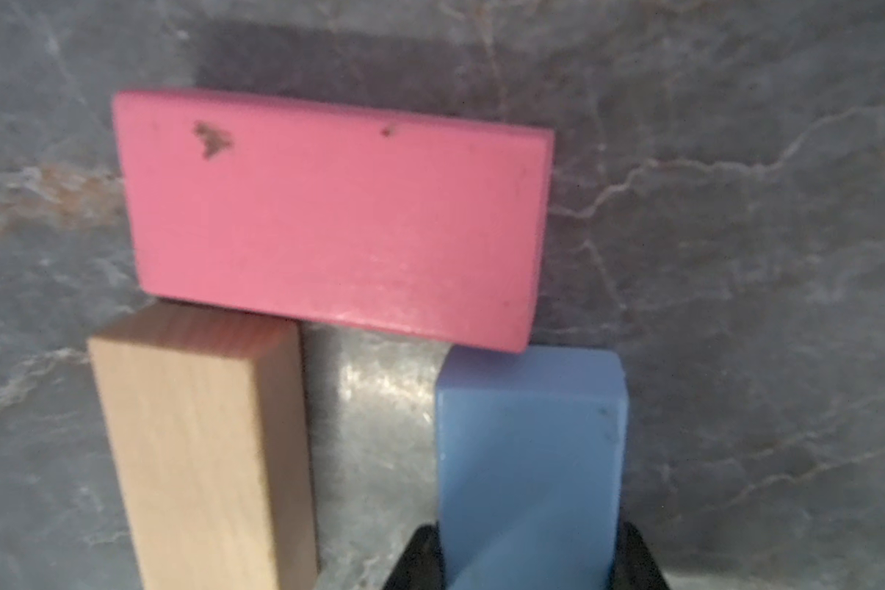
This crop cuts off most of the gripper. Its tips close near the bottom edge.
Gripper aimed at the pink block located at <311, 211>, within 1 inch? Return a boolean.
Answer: False
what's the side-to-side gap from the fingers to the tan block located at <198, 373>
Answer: The arm's lateral step to align the jaws with the tan block located at <198, 373> is 5.2 centimetres left.
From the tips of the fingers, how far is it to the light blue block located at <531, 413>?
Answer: The Euclidean distance from the gripper fingertips to the light blue block located at <531, 413> is 3.9 centimetres.
